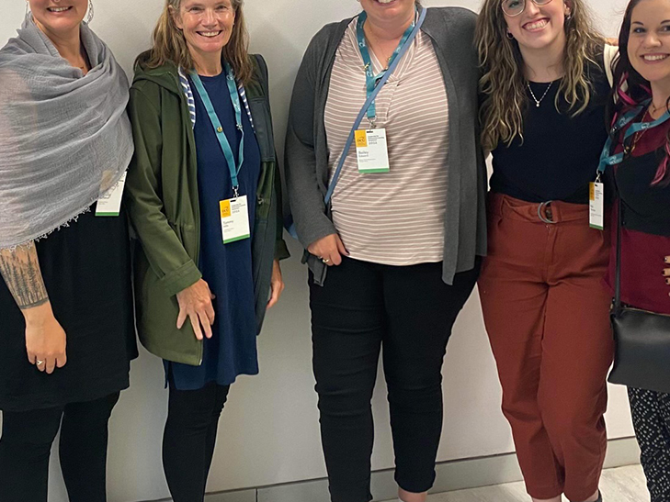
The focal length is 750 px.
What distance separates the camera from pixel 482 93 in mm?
2028

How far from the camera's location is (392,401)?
2.25 m

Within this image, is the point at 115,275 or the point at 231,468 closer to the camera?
the point at 115,275

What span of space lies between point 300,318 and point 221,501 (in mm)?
662

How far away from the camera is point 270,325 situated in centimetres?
243

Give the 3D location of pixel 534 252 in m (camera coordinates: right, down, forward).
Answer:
(0.53, 0.00, 2.02)

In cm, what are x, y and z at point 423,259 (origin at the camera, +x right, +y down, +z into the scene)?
(23, 2, 200)

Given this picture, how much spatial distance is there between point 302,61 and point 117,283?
2.69 ft

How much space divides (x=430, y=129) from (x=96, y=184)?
2.81ft

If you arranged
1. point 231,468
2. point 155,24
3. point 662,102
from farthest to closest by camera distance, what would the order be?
point 231,468, point 155,24, point 662,102

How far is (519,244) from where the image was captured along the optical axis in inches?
80.2

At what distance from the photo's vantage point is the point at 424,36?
2.01 m

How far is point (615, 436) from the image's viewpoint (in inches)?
114

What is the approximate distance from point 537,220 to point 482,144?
25 cm

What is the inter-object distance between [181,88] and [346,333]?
0.81 m

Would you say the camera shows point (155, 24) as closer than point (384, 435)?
Yes

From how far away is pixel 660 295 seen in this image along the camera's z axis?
184 cm

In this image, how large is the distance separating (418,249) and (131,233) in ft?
2.52

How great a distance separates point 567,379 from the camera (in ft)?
6.80

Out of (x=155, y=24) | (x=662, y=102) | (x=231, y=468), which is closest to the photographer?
(x=662, y=102)

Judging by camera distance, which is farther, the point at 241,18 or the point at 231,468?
the point at 231,468

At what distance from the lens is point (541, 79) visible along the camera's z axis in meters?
1.95

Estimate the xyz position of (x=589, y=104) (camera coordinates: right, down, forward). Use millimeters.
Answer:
(642, -373, 1908)
